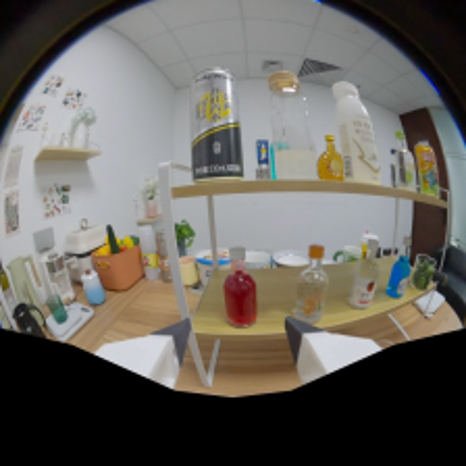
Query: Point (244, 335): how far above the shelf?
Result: 0.000 metres.
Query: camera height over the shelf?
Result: 0.161 metres.
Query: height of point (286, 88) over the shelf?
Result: 0.285 metres.
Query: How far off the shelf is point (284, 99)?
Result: 0.266 metres.
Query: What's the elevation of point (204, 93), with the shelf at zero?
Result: 0.271 metres.
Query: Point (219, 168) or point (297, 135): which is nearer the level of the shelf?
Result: Point (219, 168).
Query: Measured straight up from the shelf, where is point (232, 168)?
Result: 0.184 metres.
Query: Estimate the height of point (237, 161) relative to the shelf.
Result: 0.192 metres.
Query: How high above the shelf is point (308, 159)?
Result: 0.193 metres.
